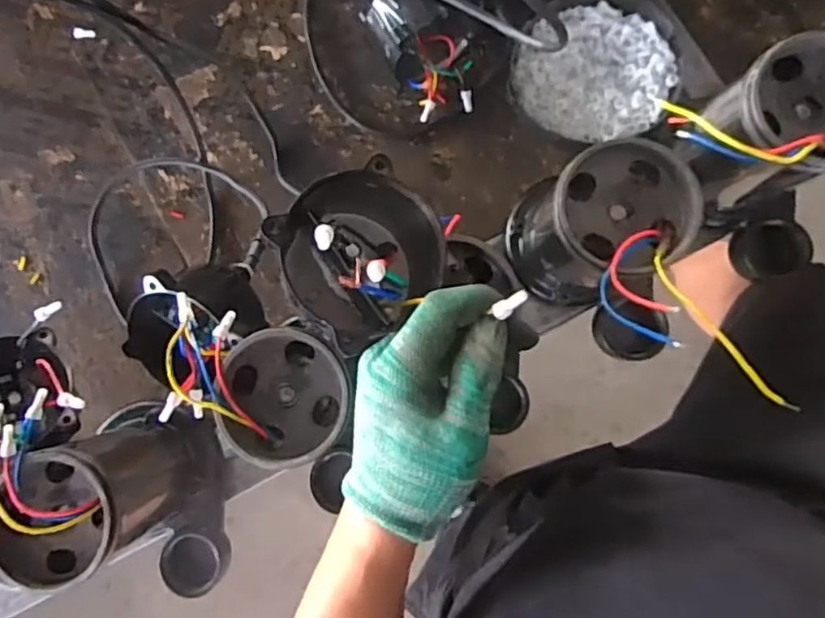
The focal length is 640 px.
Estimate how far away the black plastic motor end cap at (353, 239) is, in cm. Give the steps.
Opposite edges: (292, 303), (424, 200)
Real span: about 10.4 cm
Apparent span = sqrt((424 - 292)^2 + (303 - 200)^2) = 167 px
Distance from the camera = focal length * real span / apparent span = 640 * 10.4 / 167 = 39.9 cm
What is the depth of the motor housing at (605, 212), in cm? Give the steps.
Opposite edges: (512, 269), (691, 170)
Real span: about 16.0 cm
Apparent span = sqrt((691 - 512)^2 + (269 - 170)^2) = 205 px
Distance from the camera = focal length * real span / apparent span = 640 * 16.0 / 205 = 50.0 cm
